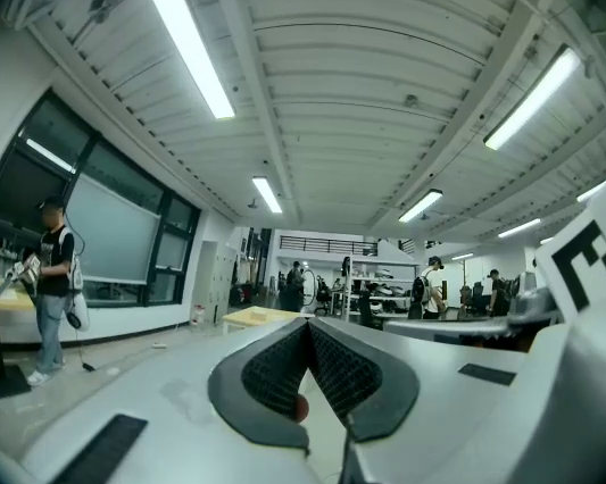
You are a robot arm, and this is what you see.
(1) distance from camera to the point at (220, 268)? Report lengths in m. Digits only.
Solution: 3.475
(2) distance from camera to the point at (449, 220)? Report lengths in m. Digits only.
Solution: 3.418
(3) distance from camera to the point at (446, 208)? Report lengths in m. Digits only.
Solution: 2.802
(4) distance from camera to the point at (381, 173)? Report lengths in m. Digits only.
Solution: 2.252
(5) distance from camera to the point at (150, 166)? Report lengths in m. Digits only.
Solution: 2.008
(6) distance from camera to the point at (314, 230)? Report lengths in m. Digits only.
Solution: 4.483
